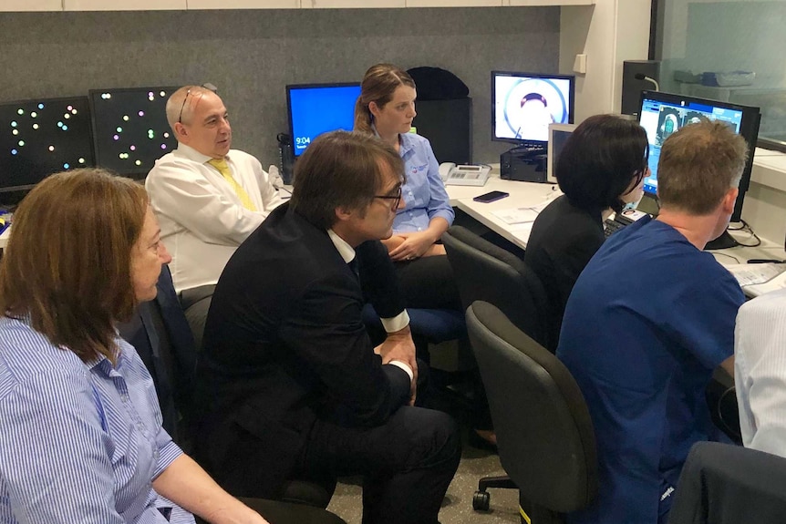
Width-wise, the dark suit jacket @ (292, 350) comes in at 0.54 m.
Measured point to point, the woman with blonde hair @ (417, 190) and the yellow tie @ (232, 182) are 0.68 m apart.
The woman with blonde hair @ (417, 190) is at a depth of 4.23 m.
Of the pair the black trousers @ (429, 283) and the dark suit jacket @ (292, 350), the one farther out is the black trousers.
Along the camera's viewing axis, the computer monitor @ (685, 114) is 3.87 m out.
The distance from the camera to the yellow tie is 4.02 m.
